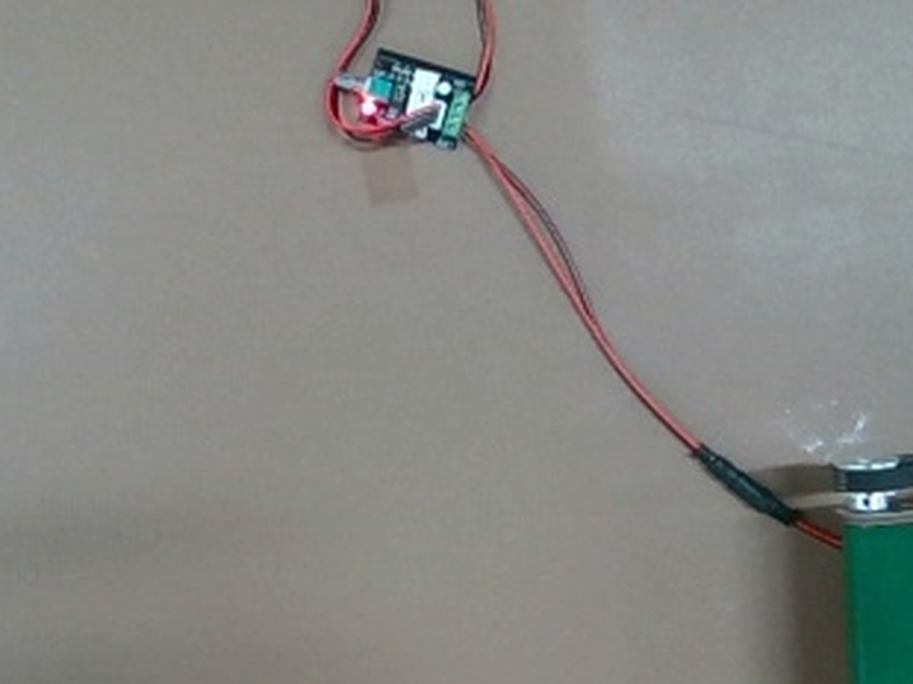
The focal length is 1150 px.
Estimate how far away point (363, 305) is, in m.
0.563
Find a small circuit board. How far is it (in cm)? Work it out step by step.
Pixel: (404, 84)
Opposite edges: (369, 82), (467, 115)
Apparent size = √((467 - 369)² + (115 - 82)²) = 103 px
True size ≈ 4.9 cm
Distance = focal length · true size / apparent size = 1150 · 4.9 / 103 = 54.7 cm
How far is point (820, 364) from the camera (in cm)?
55.7
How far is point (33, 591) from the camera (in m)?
0.589
